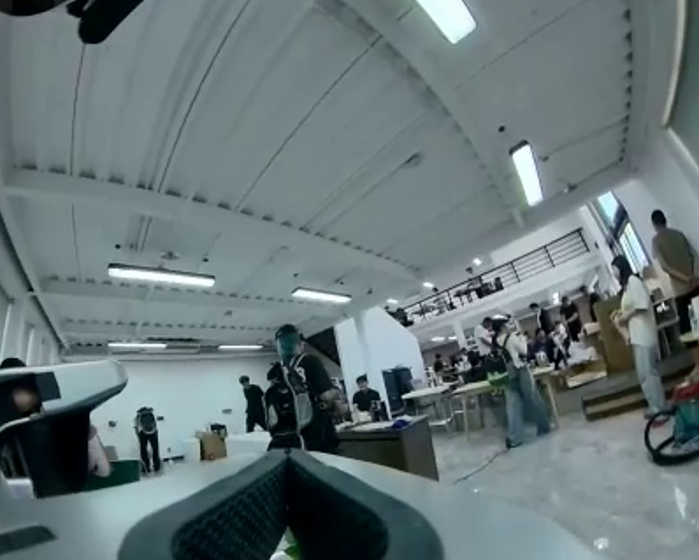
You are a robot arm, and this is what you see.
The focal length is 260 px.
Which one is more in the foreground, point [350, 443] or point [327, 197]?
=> Going with point [350, 443].
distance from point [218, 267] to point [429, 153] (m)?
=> About 2.72 metres.
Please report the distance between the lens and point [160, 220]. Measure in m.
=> About 2.12 metres.
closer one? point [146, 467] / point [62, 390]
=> Point [62, 390] is in front.
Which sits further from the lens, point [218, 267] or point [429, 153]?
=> Point [218, 267], it's more distant.
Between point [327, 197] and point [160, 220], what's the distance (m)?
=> It's about 1.64 metres.
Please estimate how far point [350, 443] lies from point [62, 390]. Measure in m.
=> Roughly 2.29 metres in a straight line.
